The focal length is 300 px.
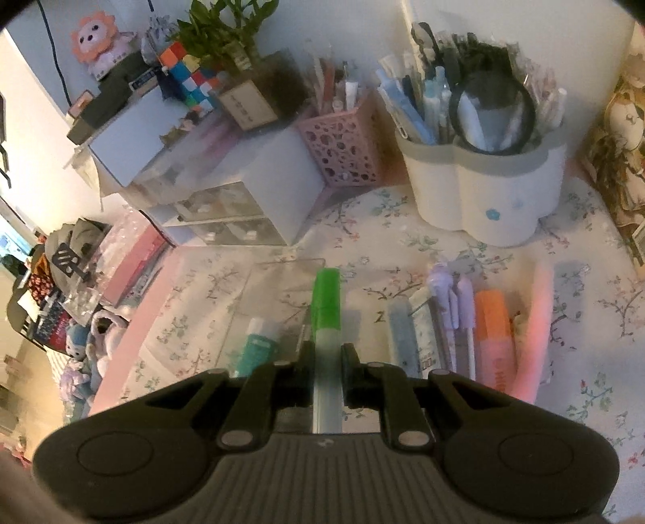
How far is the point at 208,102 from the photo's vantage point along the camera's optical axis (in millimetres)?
283

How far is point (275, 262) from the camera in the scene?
30.4cm

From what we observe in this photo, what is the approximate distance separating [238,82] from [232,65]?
2.6cm

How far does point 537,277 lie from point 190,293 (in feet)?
1.153

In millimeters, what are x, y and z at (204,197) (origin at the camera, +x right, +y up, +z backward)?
(-125, 85, -287)

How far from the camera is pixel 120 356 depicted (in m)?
0.335

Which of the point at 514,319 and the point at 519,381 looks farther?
the point at 514,319

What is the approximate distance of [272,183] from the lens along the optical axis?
0.916 feet

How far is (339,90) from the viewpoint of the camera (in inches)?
9.55

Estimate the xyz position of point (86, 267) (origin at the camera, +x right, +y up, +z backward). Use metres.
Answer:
(-0.573, 0.030, -0.557)

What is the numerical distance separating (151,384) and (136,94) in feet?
1.066

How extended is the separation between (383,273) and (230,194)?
158mm

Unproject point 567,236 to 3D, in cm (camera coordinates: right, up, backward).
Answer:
(20.4, 3.6, -18.9)

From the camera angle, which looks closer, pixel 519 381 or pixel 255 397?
pixel 255 397

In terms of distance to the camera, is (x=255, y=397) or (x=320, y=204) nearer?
(x=255, y=397)

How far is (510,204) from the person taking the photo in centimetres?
17.4

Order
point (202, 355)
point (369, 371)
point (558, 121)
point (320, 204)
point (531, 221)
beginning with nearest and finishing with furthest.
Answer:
point (369, 371) < point (558, 121) < point (531, 221) < point (202, 355) < point (320, 204)

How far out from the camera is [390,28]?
8.19 inches

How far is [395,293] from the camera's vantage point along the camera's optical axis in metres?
0.233

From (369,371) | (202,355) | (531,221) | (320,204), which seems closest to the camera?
(369,371)

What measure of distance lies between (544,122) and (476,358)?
16.4cm

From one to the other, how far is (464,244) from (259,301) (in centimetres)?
19.3

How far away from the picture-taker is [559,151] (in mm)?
155
